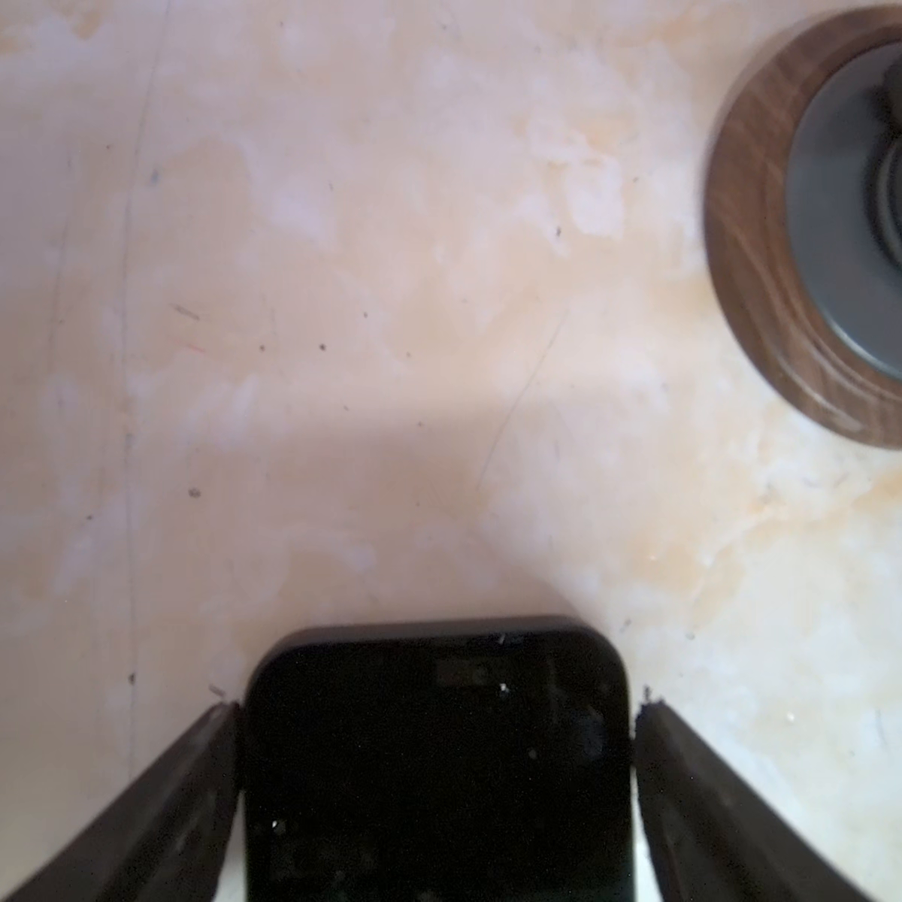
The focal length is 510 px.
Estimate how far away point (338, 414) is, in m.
0.103
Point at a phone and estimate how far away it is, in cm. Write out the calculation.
Location: (439, 743)
Edges: (243, 763), (631, 758)
Apparent size = √((631 − 243)² + (763 − 758)²) = 388 px
True size ≈ 7.0 cm
Depth = focal length × true size / apparent size = 510 × 7.0 / 388 = 9.2 cm
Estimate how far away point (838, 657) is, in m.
0.111
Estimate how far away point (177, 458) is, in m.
0.100
